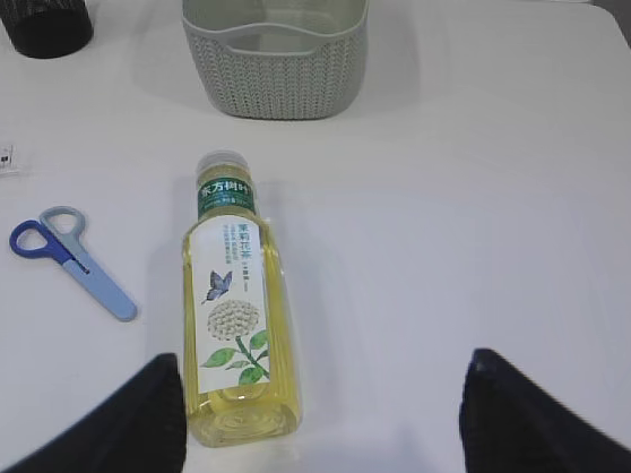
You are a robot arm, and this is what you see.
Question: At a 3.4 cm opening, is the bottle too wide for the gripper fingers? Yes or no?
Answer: yes

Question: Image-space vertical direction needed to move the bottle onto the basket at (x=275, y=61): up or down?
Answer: up

